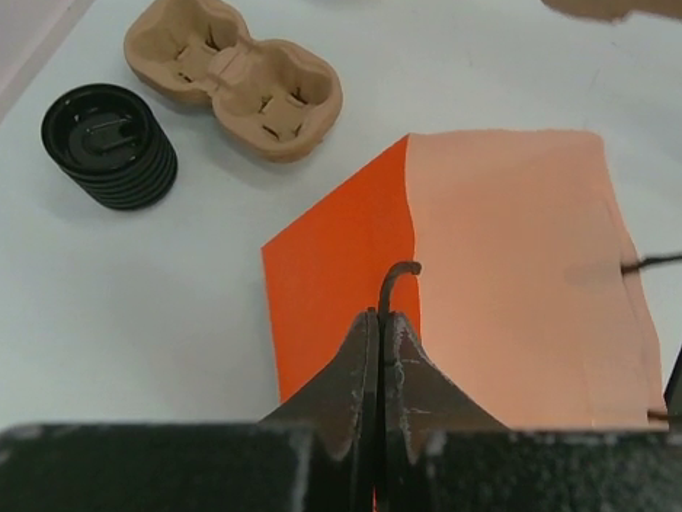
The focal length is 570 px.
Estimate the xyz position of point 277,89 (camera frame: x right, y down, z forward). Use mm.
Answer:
(-63, -165, 568)

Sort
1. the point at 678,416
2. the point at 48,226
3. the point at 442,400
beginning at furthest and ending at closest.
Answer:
the point at 48,226, the point at 678,416, the point at 442,400

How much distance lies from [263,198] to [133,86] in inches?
7.52

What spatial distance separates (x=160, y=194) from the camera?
55.6 centimetres

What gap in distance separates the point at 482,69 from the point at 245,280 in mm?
328

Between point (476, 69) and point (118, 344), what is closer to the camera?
point (118, 344)

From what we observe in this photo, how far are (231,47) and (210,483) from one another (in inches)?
22.12

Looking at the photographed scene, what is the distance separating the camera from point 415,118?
57.9 centimetres

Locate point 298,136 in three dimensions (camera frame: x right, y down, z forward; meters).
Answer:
(-0.037, -0.107, 0.511)

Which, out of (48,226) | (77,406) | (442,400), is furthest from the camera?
(48,226)

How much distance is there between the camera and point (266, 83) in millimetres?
560

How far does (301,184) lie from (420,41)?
20.4 cm

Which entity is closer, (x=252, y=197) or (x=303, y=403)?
(x=303, y=403)

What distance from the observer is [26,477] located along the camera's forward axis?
1.36 inches

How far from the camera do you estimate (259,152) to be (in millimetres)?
518

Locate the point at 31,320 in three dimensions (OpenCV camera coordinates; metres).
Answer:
(-0.287, 0.060, 0.549)

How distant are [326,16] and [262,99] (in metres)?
0.134

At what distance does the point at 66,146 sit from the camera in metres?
0.504

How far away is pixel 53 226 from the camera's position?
57.3 centimetres

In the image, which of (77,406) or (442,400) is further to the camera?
(77,406)

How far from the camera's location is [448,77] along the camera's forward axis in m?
0.589

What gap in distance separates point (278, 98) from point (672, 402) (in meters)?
0.467

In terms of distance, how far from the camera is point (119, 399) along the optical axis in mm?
524
